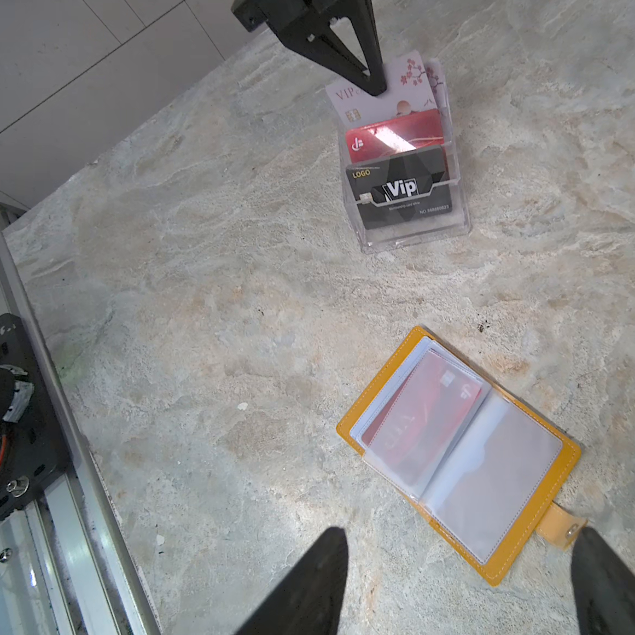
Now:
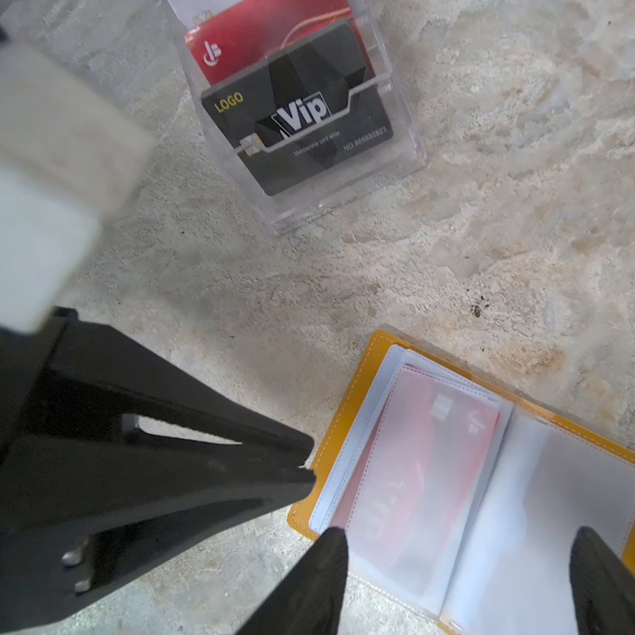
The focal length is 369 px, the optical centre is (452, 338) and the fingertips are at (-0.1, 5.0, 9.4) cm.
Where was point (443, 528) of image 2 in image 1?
[433, 449]
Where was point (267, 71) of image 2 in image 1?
[388, 162]
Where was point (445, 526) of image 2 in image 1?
[434, 448]
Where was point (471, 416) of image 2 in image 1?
[464, 387]
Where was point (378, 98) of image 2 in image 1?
[448, 188]
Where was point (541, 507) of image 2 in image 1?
[495, 451]
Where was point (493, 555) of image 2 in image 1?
[459, 472]
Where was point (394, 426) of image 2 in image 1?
[415, 384]
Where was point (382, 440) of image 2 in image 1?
[406, 391]
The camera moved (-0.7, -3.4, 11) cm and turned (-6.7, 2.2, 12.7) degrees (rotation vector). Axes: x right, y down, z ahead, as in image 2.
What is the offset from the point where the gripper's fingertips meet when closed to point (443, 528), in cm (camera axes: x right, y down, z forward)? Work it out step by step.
Same point in image 1: (433, 449)
Lens distortion: small
Without the rotation = (433, 449) rotated by (6.7, -2.2, -12.7) degrees = (439, 407)
Disparity in y = 407 − 528 = -121 px
Pixels from centre = 407 − 338 = 69 px
Depth = (focal length × move down − pixels from centre × move ahead) / disparity = (369 × (-3.4) − 69 × 11) / (-121) = (-1254.6 − 759) / (-121) = -2013.6 / (-121) = 16.6 cm
Right of the camera ≈ -0.4 cm
Down from the camera ≈ 8.0 cm
Offset = (right, down, depth) − fingertips = (-0.4, 8.0, 16.6) − (-0.1, 5.0, 9.4) = (-0.3, 3.0, 7.2) cm
Would the fingertips close on that exact spot? no
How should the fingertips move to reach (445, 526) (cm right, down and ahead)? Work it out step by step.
Same point in image 1: (434, 448)
Lens distortion: small
Without the rotation = (434, 448) rotated by (6.7, -2.2, -12.7) degrees = (440, 406)
Disparity in y = 406 − 526 = -120 px
Pixels from centre = 406 − 338 = 68 px
Depth = (focal length × move down − pixels from centre × move ahead) / disparity = (369 × (-3.4) − 68 × 11) / (-120) = (-1254.6 − 748) / (-120) = -2002.6 / (-120) = 16.7 cm
Right of the camera ≈ -0.3 cm
Down from the camera ≈ 7.9 cm
Offset = (right, down, depth) − fingertips = (-0.3, 7.9, 16.7) − (-0.1, 5.0, 9.4) = (-0.2, 2.9, 7.3) cm
Would the fingertips close on that exact spot? no
